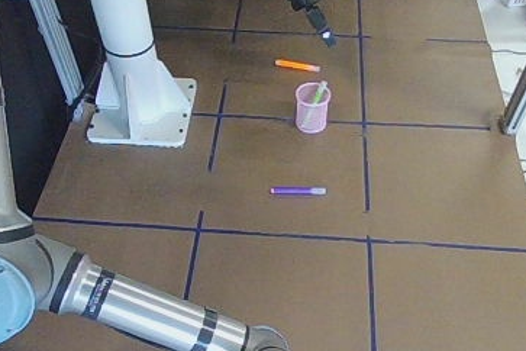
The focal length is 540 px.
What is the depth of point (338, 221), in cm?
126.8
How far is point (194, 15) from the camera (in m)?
1.768
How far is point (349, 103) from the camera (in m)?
1.505
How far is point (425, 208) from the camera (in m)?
1.296
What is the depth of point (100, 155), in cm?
139.3
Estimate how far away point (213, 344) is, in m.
0.798
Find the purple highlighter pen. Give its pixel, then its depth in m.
(274, 190), 1.318 m
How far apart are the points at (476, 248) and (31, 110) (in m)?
1.193
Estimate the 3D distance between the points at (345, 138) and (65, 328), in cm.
84.0
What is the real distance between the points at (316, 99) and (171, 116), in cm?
39.3
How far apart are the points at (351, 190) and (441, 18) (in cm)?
83.9
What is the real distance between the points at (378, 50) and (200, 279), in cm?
96.4
